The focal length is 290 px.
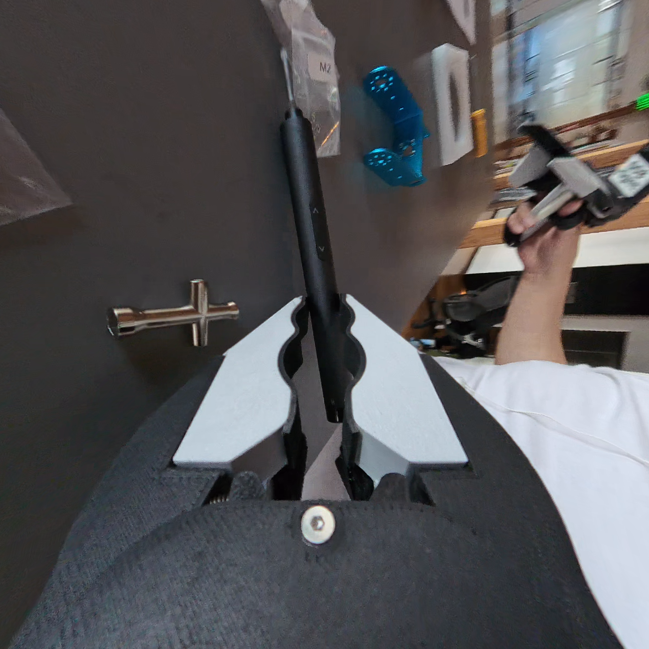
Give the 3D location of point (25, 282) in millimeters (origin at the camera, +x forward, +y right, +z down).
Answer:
(79, -82, -12)

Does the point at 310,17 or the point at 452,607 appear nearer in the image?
the point at 452,607

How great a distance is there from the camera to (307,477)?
0.185 m

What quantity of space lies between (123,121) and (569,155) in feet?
1.388

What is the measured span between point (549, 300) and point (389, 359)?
43.9 centimetres

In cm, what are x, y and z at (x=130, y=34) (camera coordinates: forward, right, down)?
(9.6, -6.5, -9.7)

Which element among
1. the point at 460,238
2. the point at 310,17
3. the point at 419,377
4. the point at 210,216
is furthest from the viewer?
the point at 460,238

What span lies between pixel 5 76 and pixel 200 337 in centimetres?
8.7

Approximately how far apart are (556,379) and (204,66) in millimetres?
397

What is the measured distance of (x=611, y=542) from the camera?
0.196 meters

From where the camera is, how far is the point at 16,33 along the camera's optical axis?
7.6cm

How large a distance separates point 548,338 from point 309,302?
0.433m

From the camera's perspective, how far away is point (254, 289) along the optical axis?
14.1cm

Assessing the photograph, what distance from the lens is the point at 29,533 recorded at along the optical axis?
0.082 metres

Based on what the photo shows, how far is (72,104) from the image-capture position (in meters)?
0.085

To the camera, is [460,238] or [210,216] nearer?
[210,216]

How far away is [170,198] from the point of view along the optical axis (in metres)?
0.109

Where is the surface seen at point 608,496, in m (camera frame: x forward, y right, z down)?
(0.216, 0.215, 0.131)

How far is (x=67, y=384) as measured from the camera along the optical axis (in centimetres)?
8.7

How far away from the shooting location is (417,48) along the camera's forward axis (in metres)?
0.285

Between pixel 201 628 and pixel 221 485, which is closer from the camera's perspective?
pixel 201 628

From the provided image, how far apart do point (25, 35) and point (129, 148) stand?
3.0 cm

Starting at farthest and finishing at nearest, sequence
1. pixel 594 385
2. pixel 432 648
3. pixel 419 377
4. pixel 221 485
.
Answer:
pixel 594 385, pixel 419 377, pixel 221 485, pixel 432 648
